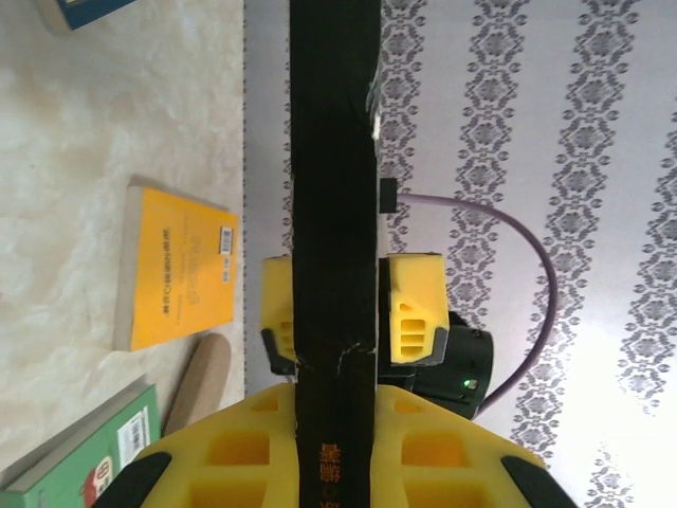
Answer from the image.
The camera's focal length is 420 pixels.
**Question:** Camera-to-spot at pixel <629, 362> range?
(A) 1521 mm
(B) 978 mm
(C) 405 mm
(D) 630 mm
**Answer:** D

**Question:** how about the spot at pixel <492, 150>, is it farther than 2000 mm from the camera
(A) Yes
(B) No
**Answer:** B

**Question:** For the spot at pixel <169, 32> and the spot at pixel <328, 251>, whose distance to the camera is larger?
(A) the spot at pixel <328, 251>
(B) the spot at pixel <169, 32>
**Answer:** B

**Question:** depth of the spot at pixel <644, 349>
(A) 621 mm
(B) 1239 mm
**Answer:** A

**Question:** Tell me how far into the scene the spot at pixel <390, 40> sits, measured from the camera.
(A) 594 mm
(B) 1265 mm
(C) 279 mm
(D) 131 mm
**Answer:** A

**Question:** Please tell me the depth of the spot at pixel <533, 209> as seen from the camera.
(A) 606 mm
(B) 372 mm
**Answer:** A

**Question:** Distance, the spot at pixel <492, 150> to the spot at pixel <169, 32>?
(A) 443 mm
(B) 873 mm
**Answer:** A

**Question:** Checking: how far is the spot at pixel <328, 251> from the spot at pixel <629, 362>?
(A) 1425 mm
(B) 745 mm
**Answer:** B

